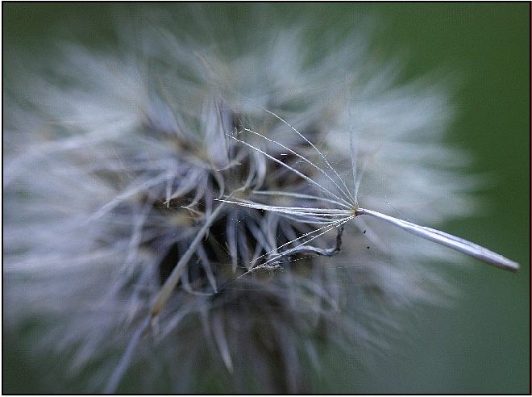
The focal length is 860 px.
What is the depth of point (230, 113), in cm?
4.1
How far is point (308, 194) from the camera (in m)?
0.039
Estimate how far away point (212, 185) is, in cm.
4.0
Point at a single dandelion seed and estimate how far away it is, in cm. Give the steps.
Pixel: (356, 211)
Edge pixels: (230, 136), (516, 269)
Size in the image = sqrt((516 - 230)**2 + (269 - 136)**2) = 315 px
Real size ~ 1.2 cm
Distance from the camera = focal length * real size / size in the image = 860 * 1.2 / 315 = 3.3 cm
